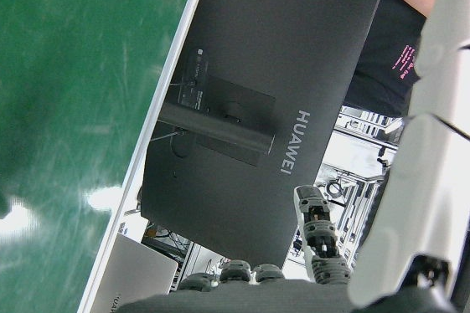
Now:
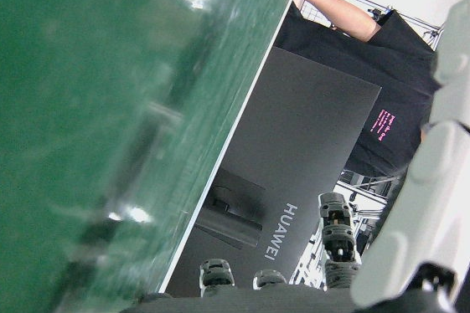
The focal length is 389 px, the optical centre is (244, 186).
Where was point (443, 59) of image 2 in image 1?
moved
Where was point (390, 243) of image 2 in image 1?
on the gripper
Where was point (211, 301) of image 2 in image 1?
on the gripper
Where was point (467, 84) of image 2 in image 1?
moved
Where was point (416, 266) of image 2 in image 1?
moved
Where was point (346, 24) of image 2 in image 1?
out of view
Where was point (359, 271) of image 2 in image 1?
on the gripper
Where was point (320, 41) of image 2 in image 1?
out of view
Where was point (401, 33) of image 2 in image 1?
out of view
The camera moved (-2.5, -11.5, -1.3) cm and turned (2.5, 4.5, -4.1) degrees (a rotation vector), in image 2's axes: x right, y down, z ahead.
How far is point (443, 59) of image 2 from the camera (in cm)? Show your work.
In image 1: it moved, so can't triangulate
Depth ≈ 8.6 cm
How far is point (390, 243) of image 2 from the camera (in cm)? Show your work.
In image 1: it moves with the camera, so can't triangulate
Depth ≈ 7.3 cm
